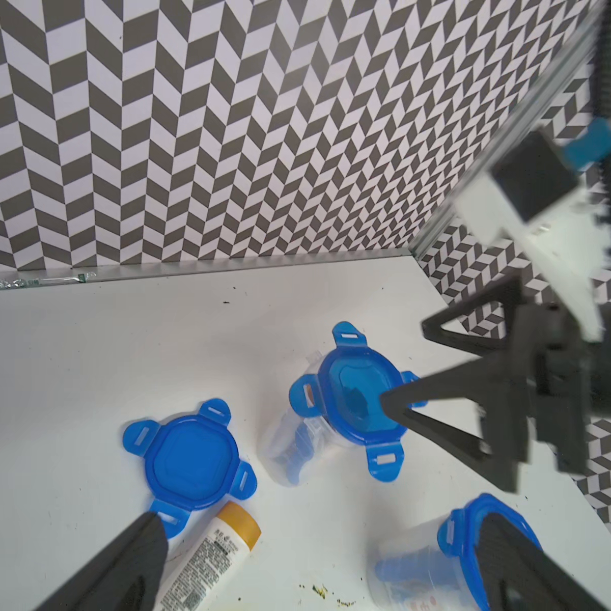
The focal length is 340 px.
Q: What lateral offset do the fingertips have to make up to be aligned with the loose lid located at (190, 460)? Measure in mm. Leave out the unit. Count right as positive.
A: -111
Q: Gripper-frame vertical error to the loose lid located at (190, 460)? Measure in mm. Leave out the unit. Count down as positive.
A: 169
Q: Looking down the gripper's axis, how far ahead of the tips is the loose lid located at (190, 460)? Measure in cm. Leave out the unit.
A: 17.8
